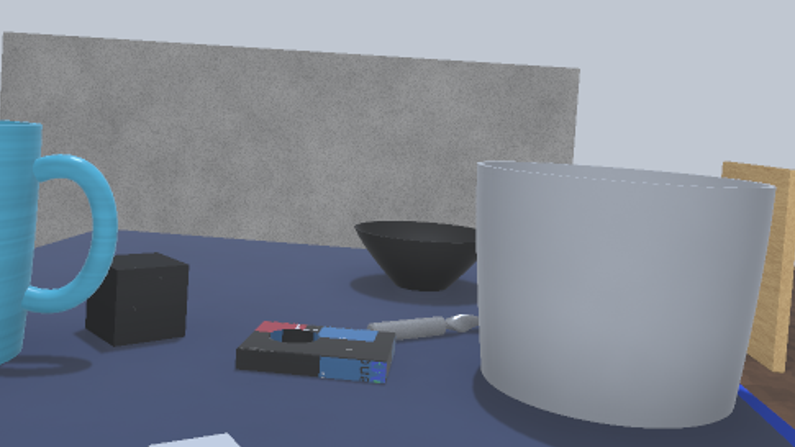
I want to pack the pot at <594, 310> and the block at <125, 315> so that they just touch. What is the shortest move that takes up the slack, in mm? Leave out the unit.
133
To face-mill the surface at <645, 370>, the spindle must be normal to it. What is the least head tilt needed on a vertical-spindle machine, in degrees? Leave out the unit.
83
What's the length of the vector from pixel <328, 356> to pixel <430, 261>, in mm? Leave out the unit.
165
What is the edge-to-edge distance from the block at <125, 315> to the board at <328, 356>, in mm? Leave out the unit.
35
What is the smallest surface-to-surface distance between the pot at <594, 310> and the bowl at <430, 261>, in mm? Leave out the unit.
86
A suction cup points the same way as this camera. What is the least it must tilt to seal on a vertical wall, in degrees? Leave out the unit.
7
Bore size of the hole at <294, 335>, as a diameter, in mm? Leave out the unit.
23
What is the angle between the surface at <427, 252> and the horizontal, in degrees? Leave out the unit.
56
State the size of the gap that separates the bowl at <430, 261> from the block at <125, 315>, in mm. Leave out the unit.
140
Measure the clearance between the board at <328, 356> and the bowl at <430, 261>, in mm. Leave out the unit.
110
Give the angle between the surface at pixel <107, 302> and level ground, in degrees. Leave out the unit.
90
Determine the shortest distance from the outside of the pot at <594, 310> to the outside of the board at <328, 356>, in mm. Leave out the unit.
38
